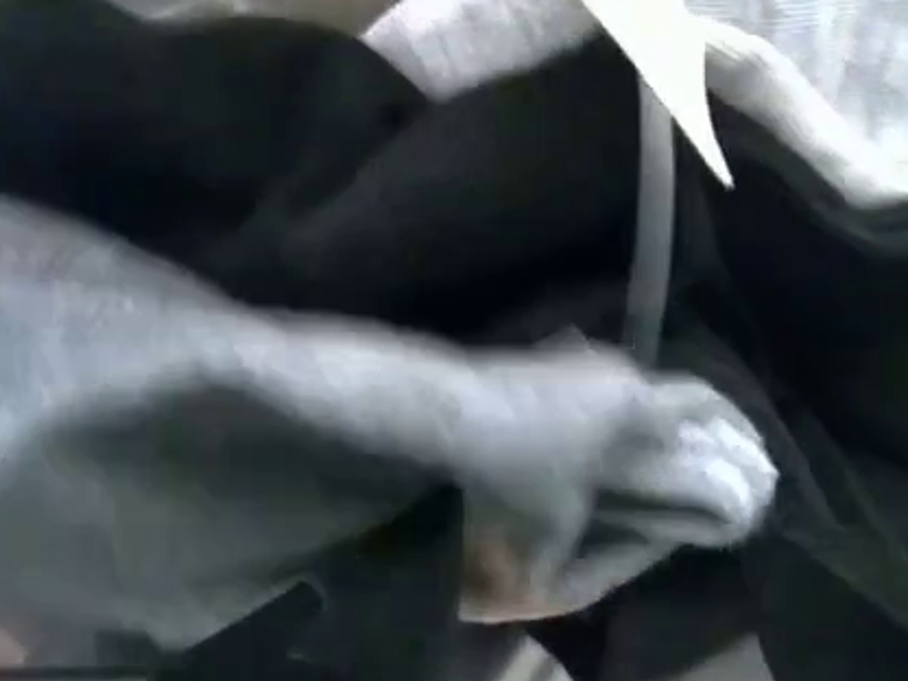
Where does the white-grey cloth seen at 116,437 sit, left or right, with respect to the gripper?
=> left
